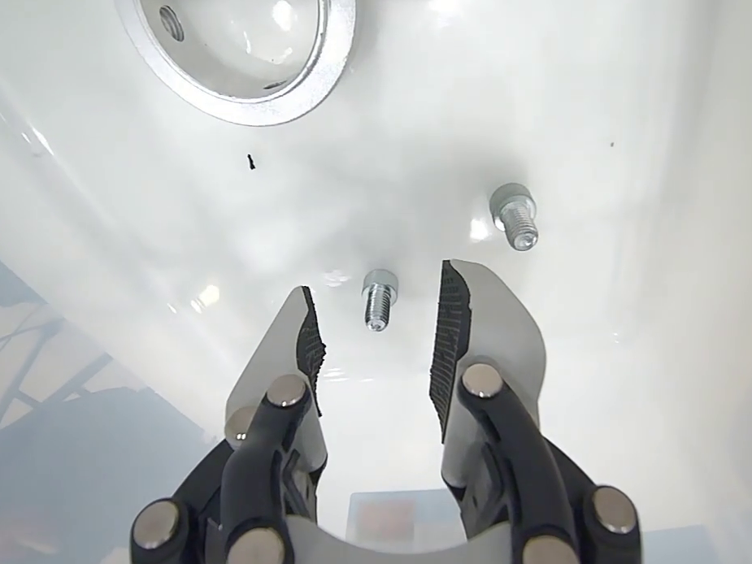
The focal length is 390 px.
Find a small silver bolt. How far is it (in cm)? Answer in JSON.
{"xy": [378, 300], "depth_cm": 13.2}
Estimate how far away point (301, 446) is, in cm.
8.0
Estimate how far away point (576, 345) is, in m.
0.157
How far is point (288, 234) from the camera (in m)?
0.127
